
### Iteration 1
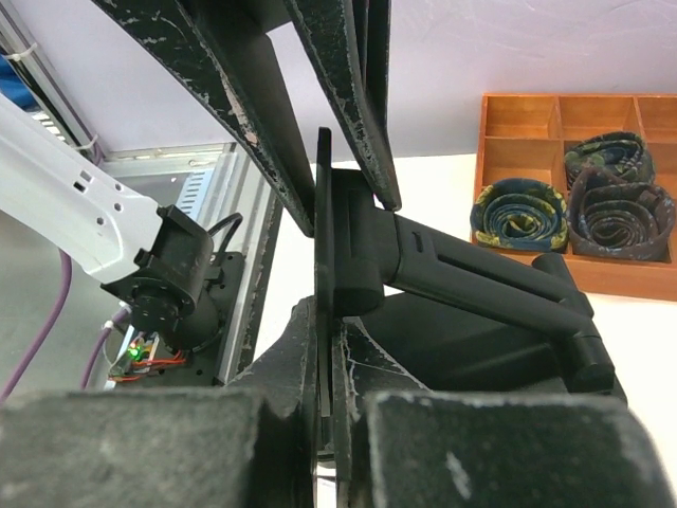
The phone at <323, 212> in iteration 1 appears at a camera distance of 12 centimeters.

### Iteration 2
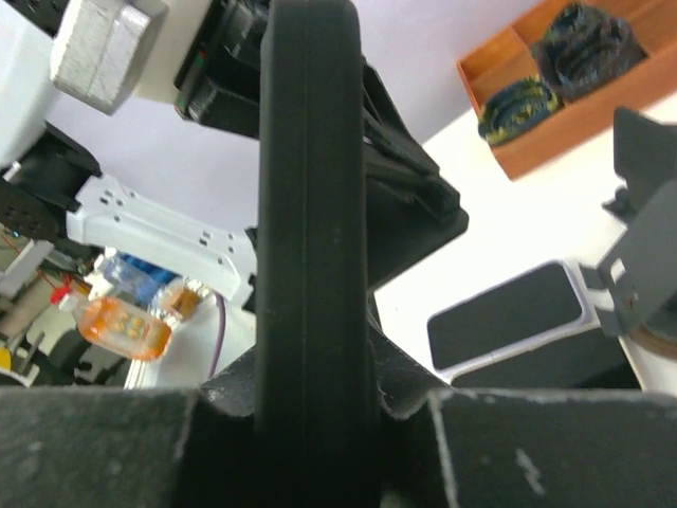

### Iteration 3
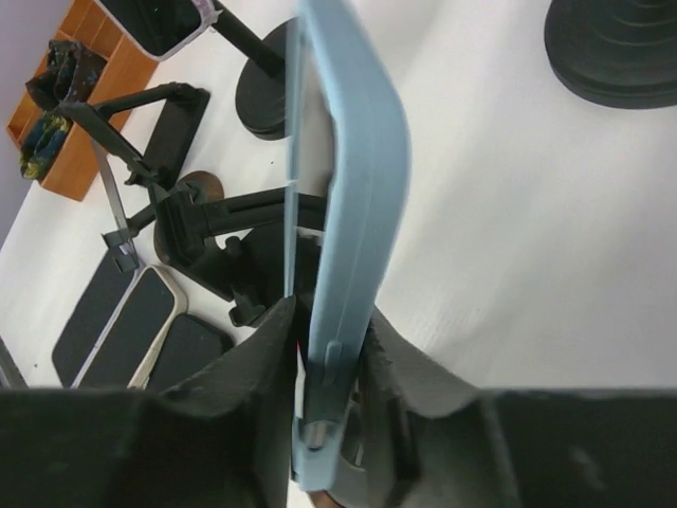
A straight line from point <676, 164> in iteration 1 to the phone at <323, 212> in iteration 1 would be 54 centimeters long.
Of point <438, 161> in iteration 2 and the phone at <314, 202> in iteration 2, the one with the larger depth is point <438, 161> in iteration 2.
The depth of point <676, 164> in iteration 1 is 50 centimeters.
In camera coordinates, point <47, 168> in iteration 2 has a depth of 42 centimeters.
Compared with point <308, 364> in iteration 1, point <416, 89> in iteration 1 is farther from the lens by 50 centimeters.
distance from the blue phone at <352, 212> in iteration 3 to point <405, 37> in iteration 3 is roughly 30 centimeters
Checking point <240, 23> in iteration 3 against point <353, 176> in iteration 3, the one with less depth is point <353, 176> in iteration 3.
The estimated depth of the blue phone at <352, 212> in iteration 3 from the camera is 8 centimeters.
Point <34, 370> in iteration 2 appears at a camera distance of 270 centimeters.
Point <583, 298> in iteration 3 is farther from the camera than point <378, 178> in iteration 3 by 14 centimeters.
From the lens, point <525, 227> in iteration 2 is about 49 centimeters away.
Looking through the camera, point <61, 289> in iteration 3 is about 53 centimeters away.
